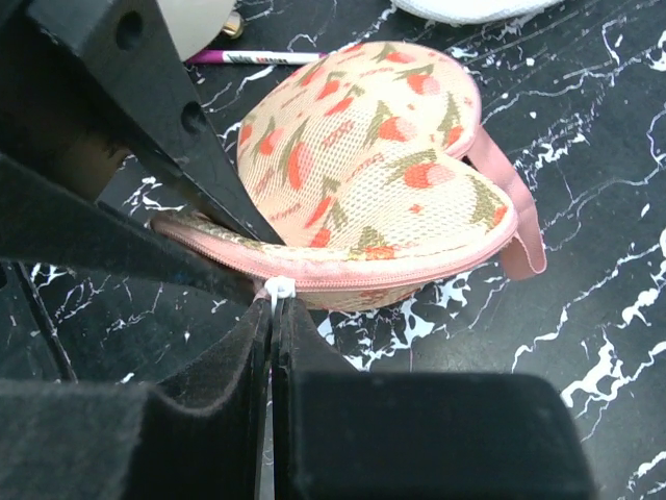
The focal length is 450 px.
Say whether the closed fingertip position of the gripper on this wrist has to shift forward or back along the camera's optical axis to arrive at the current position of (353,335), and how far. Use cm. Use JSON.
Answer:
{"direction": "forward", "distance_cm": 17.6}

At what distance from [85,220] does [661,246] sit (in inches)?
13.53

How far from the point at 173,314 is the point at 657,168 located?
368 mm

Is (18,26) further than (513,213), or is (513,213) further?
(513,213)

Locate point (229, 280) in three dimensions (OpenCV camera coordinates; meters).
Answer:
(-0.036, 0.011, 0.153)

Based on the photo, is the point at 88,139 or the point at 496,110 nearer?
the point at 88,139

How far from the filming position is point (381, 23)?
0.405 meters

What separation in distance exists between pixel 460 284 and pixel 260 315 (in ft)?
0.748

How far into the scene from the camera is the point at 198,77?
16.56 inches

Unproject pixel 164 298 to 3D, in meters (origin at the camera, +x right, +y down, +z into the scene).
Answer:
(-0.136, 0.039, 0.356)

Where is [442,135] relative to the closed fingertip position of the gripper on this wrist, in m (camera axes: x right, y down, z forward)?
(0.065, -0.066, 0.045)

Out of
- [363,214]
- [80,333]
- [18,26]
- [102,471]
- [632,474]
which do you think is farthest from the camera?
[80,333]

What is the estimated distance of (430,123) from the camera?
0.196 meters

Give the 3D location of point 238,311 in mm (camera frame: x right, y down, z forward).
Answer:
(-73, 48, 343)

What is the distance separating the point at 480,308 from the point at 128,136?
26.3cm

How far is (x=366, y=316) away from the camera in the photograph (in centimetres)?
32.7

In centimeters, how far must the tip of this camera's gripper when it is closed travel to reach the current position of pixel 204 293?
22.1

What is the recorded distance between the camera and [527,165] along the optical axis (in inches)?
13.52

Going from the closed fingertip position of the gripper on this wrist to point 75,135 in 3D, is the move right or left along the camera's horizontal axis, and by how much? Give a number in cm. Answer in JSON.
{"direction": "left", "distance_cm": 4.5}

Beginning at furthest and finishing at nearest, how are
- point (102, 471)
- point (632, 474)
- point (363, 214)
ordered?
point (632, 474) → point (363, 214) → point (102, 471)

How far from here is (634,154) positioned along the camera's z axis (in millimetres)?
333

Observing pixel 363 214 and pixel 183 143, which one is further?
pixel 363 214

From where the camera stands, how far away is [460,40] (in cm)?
38.6

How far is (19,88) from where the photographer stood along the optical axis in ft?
0.289

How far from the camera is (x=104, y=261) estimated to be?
0.379 feet

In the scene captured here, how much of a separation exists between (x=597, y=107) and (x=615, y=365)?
0.612ft

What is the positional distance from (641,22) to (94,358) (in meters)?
0.504
